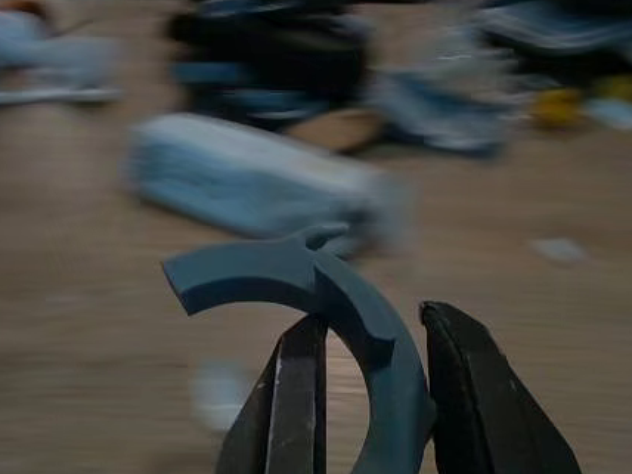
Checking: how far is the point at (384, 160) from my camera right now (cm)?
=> Around 35.4 cm.
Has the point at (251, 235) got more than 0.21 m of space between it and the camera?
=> Yes.
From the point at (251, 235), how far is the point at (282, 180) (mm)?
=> Looks like 31 mm.
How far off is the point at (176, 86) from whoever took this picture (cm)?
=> Roughly 46.7 cm from the viewpoint.
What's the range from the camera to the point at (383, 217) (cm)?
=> Roughly 28.2 cm from the viewpoint.
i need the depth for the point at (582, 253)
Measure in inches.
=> 10.5 in, roughly.
